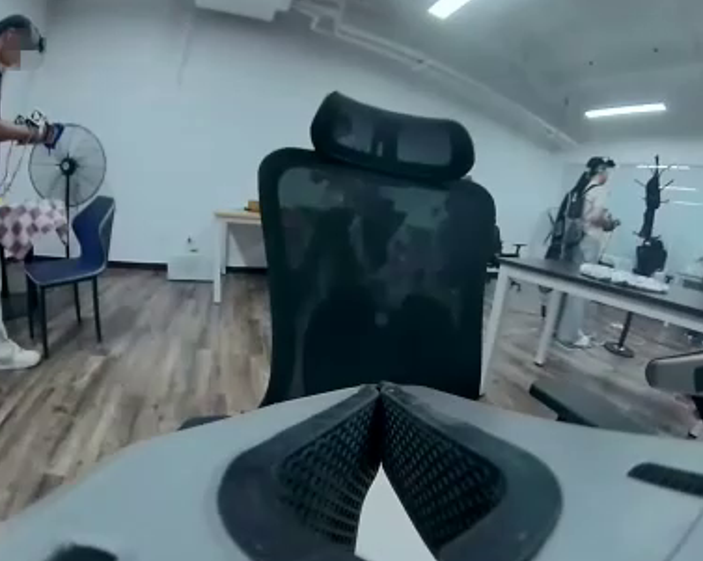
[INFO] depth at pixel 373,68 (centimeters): 291
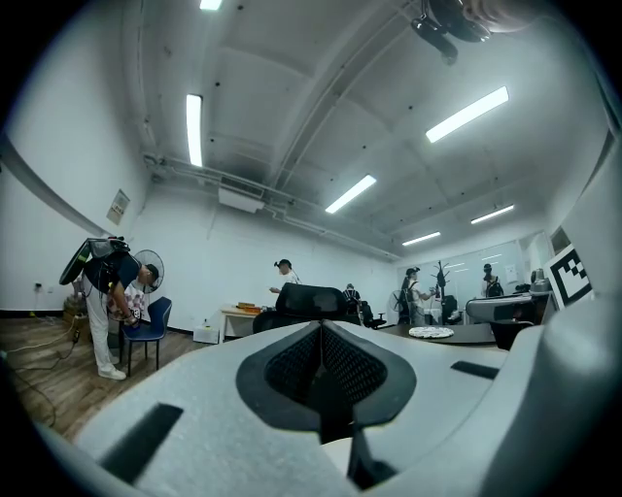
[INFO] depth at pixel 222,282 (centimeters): 272
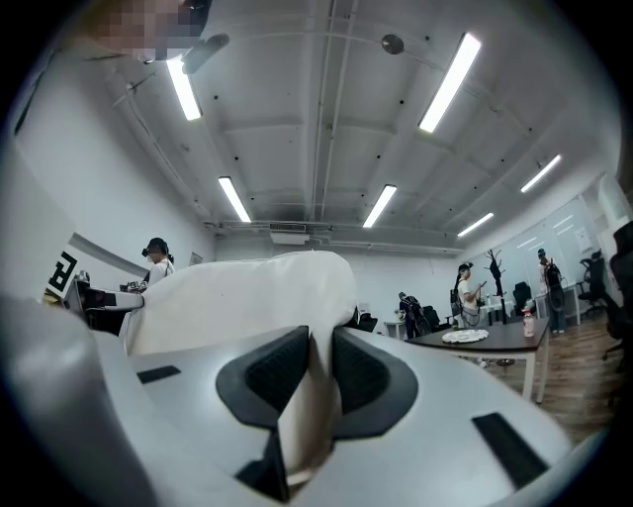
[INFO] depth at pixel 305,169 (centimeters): 249
